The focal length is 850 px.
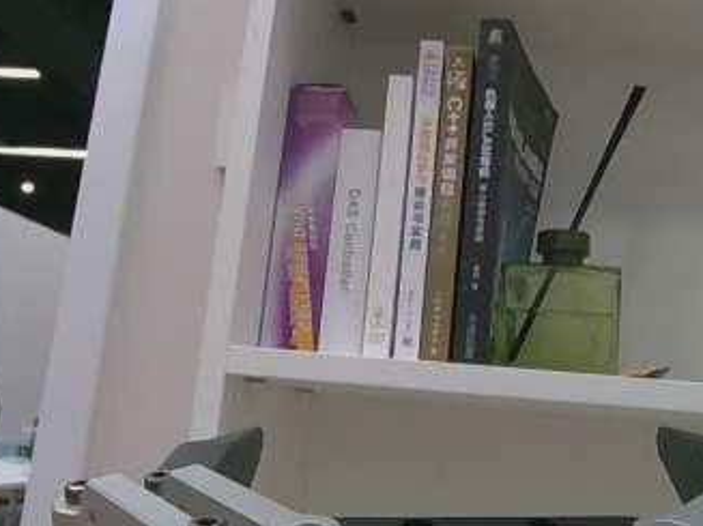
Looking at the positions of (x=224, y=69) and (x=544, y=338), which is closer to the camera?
(x=544, y=338)

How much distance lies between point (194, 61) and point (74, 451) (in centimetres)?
40.2

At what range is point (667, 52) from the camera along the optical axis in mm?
766

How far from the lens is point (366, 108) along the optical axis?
2.668ft

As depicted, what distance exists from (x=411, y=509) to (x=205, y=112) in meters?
0.438

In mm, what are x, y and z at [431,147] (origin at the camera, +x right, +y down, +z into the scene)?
(57, -83, 603)

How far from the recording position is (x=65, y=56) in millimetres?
6066

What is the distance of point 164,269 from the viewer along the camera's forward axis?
846mm

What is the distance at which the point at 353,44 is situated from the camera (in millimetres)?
821

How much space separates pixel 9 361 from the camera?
5169 mm

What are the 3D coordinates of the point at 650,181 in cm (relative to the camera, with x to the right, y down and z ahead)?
(27.2, -7.4, 75.3)

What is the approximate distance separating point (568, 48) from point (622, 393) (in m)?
0.409

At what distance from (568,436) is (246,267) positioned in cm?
33.4

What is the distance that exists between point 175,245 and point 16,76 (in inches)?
260.16

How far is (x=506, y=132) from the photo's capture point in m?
0.602

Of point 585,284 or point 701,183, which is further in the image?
point 701,183

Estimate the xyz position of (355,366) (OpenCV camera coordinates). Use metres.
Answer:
(0.003, 0.064, 0.528)

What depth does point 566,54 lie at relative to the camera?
0.789m

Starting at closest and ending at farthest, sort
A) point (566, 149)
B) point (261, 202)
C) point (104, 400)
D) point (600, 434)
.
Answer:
point (261, 202), point (600, 434), point (566, 149), point (104, 400)

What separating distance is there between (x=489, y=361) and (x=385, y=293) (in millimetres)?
86

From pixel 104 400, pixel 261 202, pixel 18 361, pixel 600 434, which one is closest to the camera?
pixel 261 202

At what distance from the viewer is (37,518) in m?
0.796
